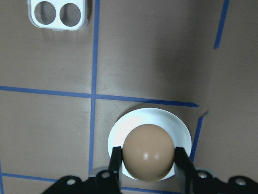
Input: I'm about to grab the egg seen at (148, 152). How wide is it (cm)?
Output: 3.9 cm
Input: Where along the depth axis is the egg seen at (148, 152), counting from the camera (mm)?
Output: 135 mm
